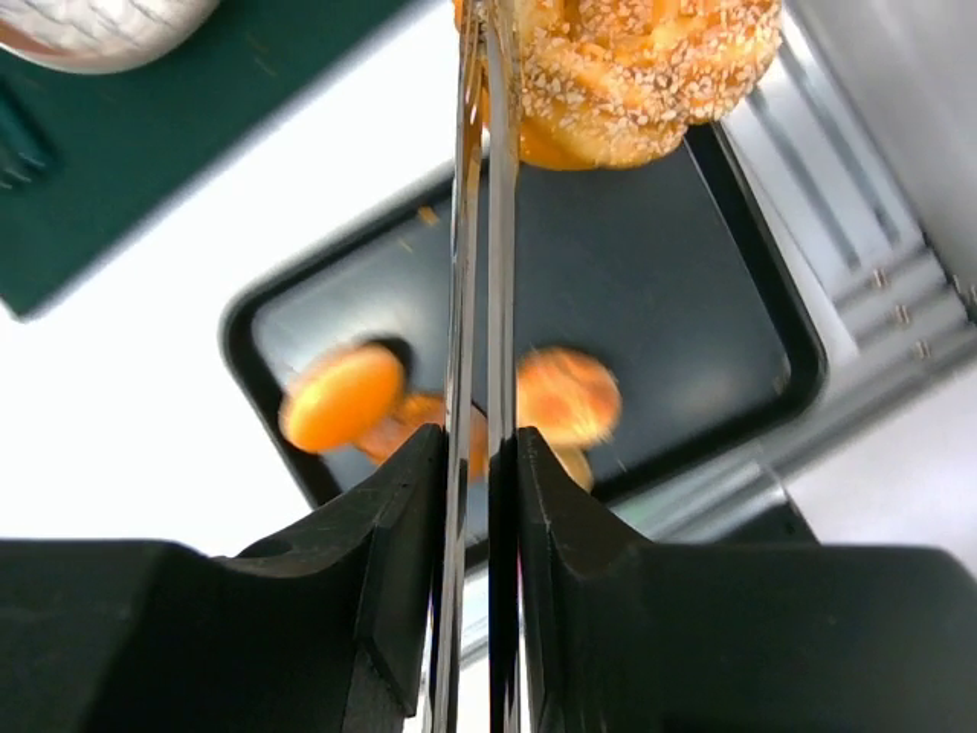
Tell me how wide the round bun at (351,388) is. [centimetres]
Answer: 5.3 cm
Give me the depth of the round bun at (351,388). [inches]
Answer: 14.3 in
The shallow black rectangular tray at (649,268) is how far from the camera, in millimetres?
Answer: 386 mm
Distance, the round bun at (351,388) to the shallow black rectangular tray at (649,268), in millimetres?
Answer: 202 mm
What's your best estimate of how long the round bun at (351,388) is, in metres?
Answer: 0.085 m
